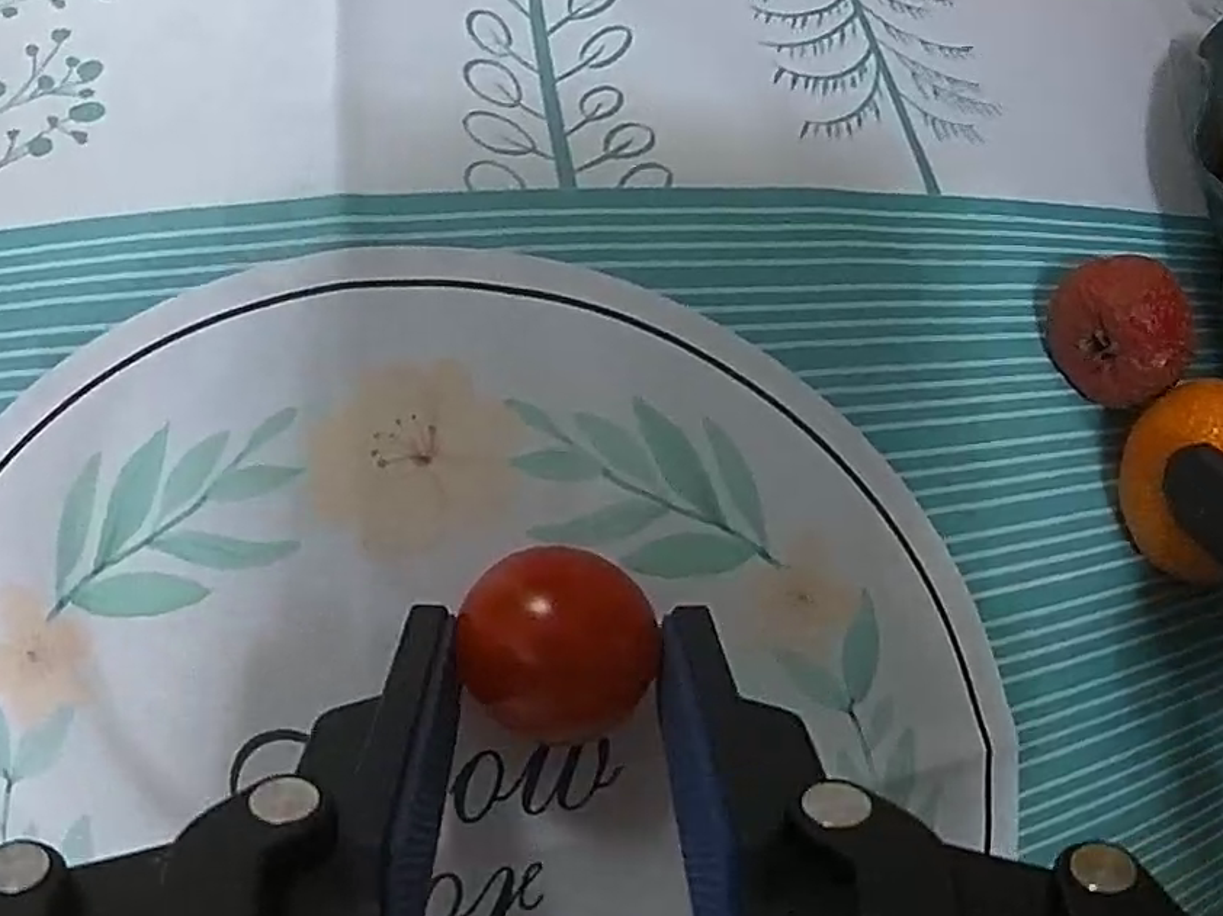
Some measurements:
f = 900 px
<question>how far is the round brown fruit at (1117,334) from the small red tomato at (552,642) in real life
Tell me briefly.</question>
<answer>Somewhere around 0.121 m.</answer>
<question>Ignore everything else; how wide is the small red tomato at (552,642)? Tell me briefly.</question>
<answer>The small red tomato at (552,642): about 0.027 m.</answer>
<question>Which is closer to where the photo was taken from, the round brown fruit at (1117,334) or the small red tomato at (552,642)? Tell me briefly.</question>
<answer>Should be the small red tomato.</answer>
